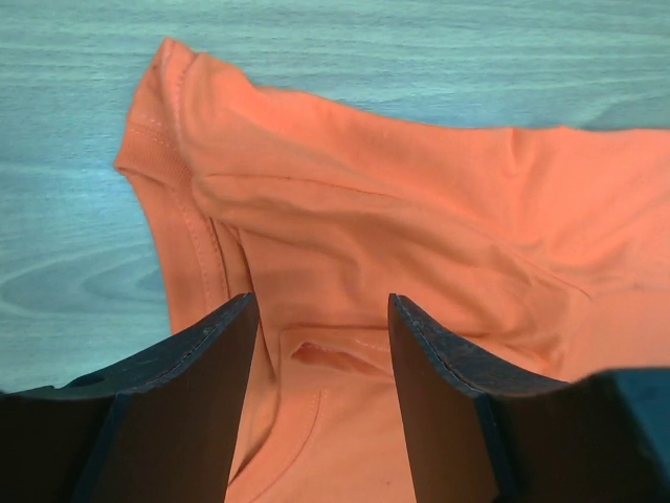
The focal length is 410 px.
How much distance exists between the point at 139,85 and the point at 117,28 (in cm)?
2.7

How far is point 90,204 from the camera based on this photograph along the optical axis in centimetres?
17.9

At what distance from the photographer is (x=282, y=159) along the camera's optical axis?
0.532 feet

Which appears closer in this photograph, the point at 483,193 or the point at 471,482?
the point at 471,482

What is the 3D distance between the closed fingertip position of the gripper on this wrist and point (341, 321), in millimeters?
57

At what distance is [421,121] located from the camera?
0.672ft

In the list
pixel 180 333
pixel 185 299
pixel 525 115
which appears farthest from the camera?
pixel 525 115

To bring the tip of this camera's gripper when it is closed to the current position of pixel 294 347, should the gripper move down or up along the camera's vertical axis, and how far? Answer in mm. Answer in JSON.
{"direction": "down", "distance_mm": 28}

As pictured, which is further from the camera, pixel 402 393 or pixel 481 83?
pixel 481 83

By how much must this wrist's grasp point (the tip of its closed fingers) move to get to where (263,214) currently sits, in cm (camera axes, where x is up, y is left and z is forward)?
(3.4, 2.5, 2.1)

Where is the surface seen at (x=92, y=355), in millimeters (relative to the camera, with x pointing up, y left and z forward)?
(-46, 115, 190)

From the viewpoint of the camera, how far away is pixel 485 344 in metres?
0.228

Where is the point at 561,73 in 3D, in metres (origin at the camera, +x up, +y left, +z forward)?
(0.098, -0.120, 0.217)

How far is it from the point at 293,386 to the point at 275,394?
0.010 meters

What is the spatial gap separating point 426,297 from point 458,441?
153 millimetres

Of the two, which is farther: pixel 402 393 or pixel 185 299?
pixel 185 299

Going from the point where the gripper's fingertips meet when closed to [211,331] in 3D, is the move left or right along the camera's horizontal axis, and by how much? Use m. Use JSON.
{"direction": "left", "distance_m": 0.027}

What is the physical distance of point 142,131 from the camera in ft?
0.557

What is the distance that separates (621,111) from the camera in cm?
23.0

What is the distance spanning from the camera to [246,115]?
17.1cm

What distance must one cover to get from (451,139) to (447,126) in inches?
0.40

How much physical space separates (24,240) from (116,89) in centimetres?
7.6

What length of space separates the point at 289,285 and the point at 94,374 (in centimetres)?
11.6

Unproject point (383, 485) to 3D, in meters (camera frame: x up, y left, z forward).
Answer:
(-0.131, -0.026, 0.234)

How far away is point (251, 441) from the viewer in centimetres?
21.0

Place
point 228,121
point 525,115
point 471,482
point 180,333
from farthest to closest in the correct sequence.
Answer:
point 525,115
point 228,121
point 180,333
point 471,482

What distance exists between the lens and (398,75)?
19.8 centimetres
